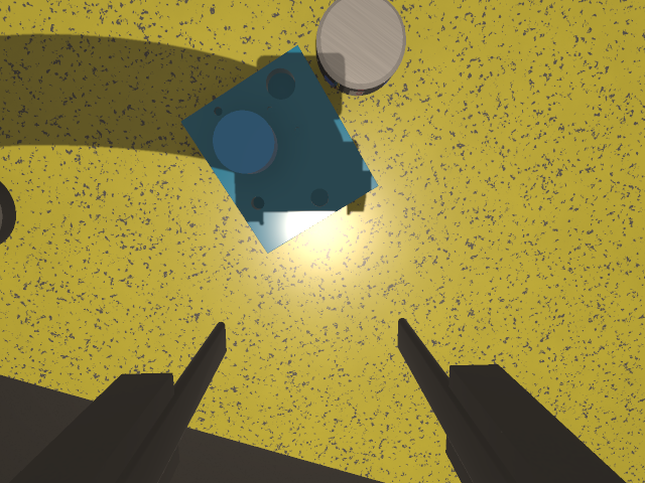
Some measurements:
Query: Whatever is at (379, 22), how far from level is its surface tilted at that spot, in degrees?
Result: approx. 0°
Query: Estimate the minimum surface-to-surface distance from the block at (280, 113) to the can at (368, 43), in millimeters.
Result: approx. 12 mm
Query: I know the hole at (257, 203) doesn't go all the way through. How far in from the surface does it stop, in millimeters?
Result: approx. 13 mm
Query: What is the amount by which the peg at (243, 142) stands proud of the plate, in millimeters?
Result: approx. 27 mm
